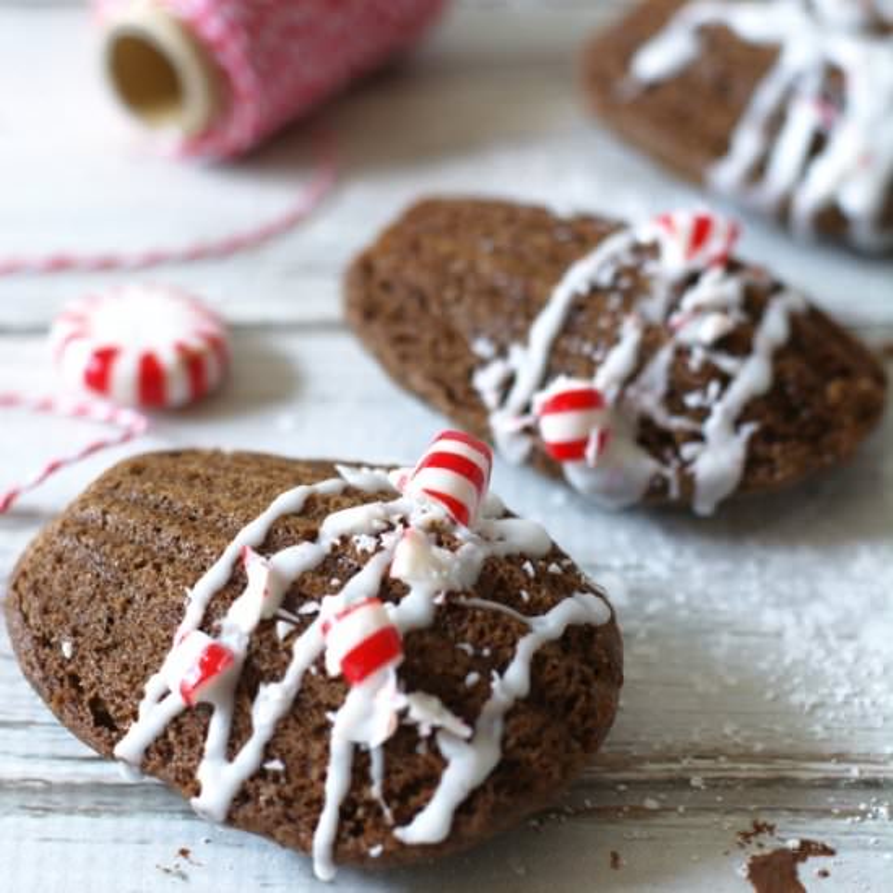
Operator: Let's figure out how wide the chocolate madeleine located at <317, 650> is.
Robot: 4.2 cm
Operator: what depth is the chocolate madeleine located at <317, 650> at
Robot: 24.6 cm
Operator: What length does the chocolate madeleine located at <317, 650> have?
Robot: 6.8 cm
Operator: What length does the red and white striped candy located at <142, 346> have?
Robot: 2.5 cm
